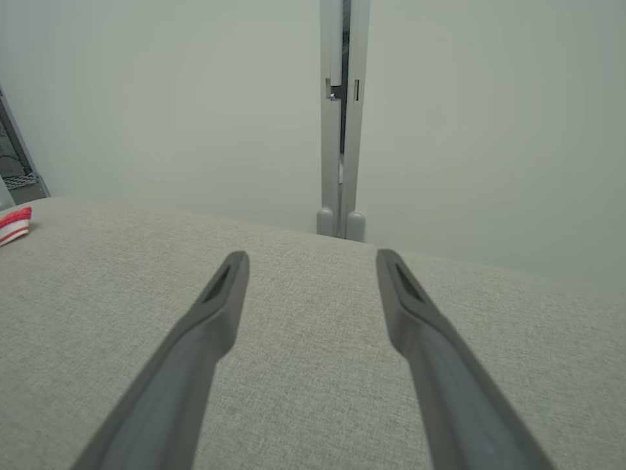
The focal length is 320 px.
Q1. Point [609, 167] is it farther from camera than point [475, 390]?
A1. yes

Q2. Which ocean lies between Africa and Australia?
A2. The Indian Ocean lies between Africa and Australia.

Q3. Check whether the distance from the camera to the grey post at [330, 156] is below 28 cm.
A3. no

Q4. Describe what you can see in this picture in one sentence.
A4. Two gripper fingers reach out over a plain, textured light grey-beige surface, with pale panels and upright metal posts behind it and a bit of red and white striped cloth at the left edge.

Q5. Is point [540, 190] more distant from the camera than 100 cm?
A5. no

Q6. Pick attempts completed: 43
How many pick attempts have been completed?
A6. 43 pick attempts have been completed.

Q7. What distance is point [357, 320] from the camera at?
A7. 25.7 cm or so.

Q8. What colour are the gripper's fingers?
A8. The gripper's fingers are grey.

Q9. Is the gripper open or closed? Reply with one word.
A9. Open

